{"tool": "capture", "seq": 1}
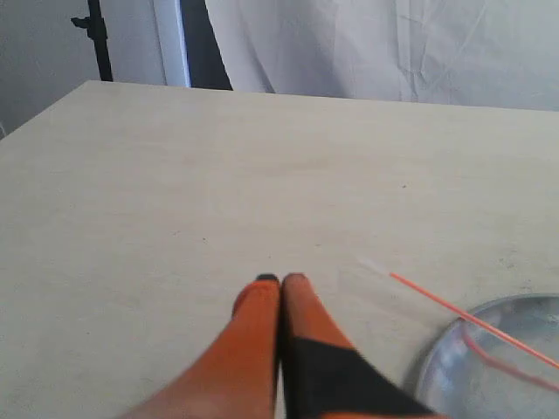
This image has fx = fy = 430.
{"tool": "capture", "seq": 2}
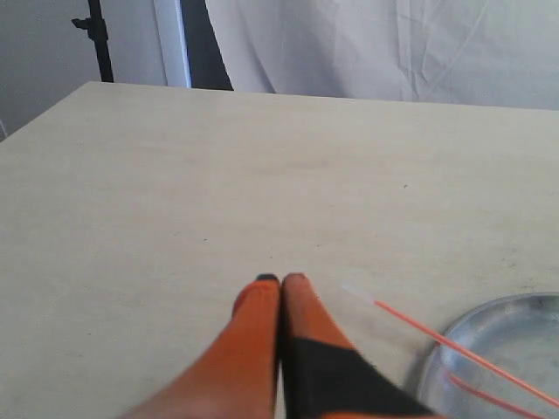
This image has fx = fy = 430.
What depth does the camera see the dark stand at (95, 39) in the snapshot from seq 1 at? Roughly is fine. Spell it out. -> seventy-seven centimetres
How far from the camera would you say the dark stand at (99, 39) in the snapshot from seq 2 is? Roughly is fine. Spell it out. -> seventy-seven centimetres
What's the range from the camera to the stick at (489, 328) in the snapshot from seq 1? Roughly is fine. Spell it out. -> thirty-one centimetres
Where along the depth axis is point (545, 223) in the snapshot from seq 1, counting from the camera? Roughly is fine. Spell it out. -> forty-two centimetres
